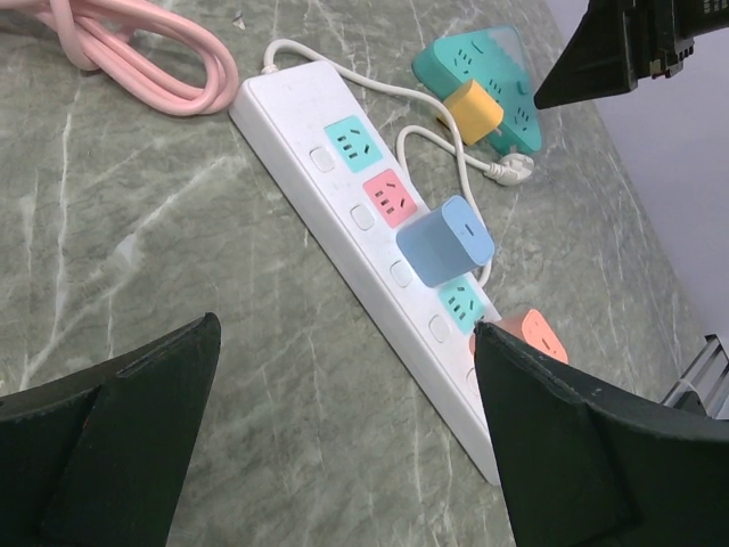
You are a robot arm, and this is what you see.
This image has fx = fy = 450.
[request] Along the viewing direction, how far away is the blue adapter at (447, 239)?
[reply] approx. 25.3 cm
[request] Along the viewing direction, how far away is pixel (163, 153)?
[reply] approx. 24.0 cm
[request] Along the viewing direction, how far away is the orange adapter at (534, 333)?
[reply] approx. 26.3 cm
[request] Along the viewing direction, how far away is pixel (567, 39)?
[reply] approx. 72.1 cm
[request] Along the viewing direction, how far away is pixel (416, 176)?
[reply] approx. 36.3 cm
